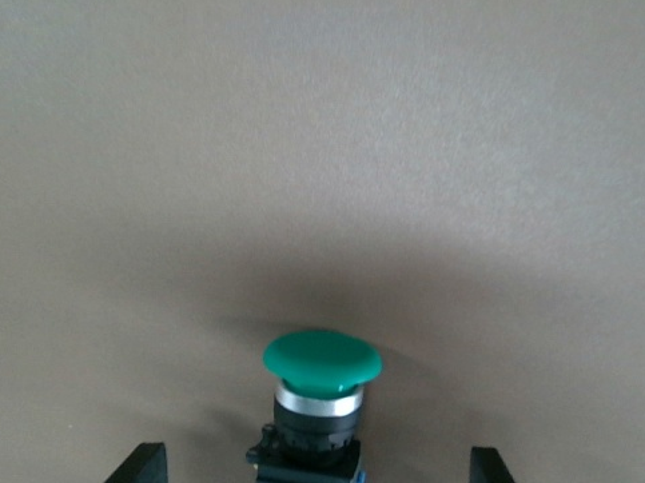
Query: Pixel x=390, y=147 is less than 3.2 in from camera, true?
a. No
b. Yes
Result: a
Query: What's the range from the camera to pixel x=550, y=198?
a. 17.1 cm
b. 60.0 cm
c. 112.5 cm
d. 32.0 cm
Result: a
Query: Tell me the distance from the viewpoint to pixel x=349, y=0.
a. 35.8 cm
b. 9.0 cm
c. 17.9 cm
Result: c
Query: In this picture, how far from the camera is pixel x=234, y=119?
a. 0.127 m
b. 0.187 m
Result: b
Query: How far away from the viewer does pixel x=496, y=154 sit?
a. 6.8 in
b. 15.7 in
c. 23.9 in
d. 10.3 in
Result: a
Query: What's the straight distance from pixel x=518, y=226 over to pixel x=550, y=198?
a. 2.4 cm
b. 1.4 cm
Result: b
